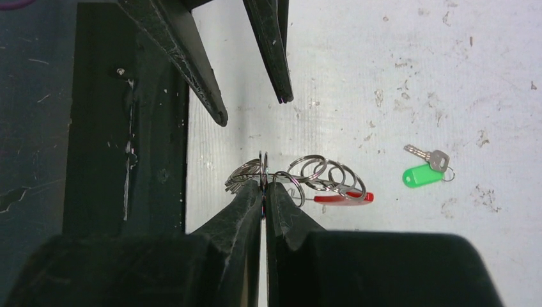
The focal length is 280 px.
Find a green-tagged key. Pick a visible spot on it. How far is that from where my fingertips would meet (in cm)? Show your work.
Where the fingertips would meet: pixel (263, 187), depth ≈ 14.9 cm
Green-tagged key: pixel (420, 176), depth ≈ 31.9 cm
Forward = object depth - fingertip depth = 31.9 - 14.9 = 17.0 cm
Right of the fingertips ≈ 17.9 cm
Down from the fingertips ≈ 0.9 cm
Straight-line distance = √(forward² + right² + down²) = √(17.0² + 17.9² + 0.9²) = 24.7 cm
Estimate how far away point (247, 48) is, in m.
0.334
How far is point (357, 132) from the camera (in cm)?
32.6
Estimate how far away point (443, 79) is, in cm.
33.4
